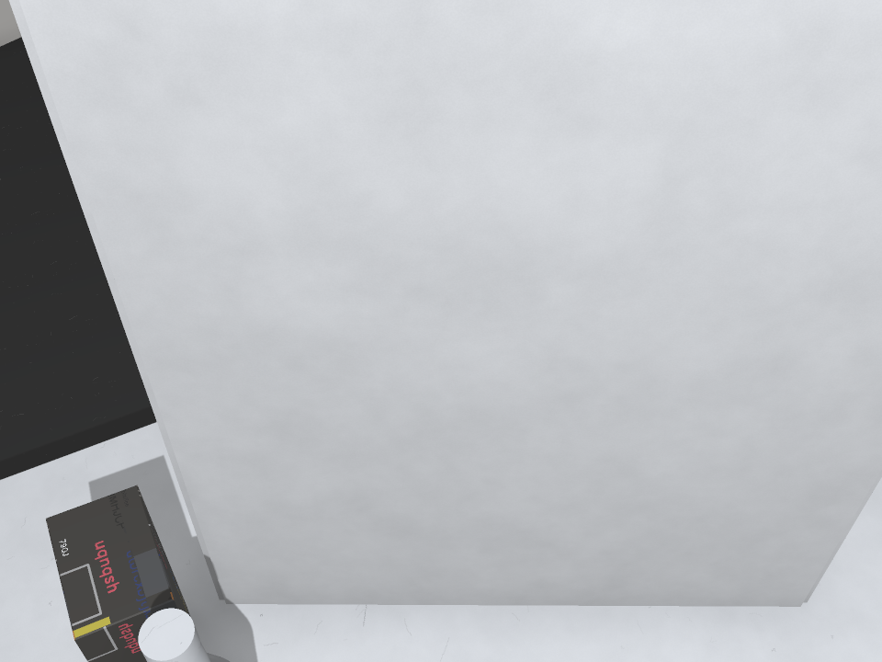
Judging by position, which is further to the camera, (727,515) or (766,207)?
(727,515)

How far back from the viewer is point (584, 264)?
0.511 metres

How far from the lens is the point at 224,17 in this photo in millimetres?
407

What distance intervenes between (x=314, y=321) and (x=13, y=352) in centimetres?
152.4

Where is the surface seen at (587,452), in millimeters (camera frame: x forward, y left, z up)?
(635, -94, -78)

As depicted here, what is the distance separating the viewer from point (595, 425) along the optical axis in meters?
0.613

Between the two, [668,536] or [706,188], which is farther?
[668,536]

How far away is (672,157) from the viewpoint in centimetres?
45.9

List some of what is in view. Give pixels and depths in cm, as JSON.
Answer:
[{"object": "box", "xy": [112, 574], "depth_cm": 61.3}]

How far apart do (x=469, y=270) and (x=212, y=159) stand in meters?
0.141

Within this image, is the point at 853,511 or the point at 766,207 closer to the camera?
the point at 766,207

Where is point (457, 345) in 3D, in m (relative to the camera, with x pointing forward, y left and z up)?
(0.558, -0.010, -0.008)

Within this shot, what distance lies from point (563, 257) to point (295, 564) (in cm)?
36.3

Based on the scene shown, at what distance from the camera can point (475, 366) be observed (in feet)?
1.876

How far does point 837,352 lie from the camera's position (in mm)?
561

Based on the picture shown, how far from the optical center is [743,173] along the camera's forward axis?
1.529 feet

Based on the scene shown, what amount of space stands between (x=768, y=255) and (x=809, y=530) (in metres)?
0.286

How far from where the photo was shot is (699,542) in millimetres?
718
